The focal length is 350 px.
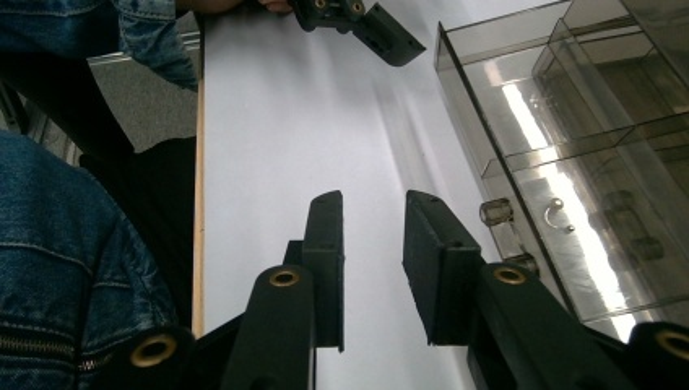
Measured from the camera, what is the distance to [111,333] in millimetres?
238

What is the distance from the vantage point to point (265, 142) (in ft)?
0.75

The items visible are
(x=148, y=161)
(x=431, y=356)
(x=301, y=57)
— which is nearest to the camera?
(x=431, y=356)

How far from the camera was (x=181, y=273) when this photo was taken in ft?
0.93

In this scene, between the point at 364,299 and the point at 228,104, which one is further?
the point at 228,104

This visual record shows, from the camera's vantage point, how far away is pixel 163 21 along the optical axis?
0.776 ft

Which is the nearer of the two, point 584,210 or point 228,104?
point 584,210

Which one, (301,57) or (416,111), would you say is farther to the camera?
(301,57)

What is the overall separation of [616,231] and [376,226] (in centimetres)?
12.9

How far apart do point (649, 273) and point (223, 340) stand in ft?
0.66

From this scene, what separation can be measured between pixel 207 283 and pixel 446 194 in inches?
5.63

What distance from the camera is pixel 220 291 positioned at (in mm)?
189

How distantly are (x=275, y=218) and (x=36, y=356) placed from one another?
0.14m

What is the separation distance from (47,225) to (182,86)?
142mm

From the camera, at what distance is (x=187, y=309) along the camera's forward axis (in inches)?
10.76

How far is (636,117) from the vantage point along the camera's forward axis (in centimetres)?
17.0

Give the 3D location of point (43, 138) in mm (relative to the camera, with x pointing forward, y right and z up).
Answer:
(1105, -948, 176)

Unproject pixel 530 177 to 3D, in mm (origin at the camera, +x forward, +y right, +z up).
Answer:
(206, 109, 10)

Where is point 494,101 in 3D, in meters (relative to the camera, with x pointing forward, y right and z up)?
(0.232, 0.099, 0.061)

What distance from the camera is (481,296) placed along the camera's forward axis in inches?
2.74

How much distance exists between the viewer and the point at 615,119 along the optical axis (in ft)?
0.58

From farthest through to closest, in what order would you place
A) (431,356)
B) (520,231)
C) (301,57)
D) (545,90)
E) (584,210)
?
(301,57)
(545,90)
(584,210)
(431,356)
(520,231)

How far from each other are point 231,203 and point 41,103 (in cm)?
32.3
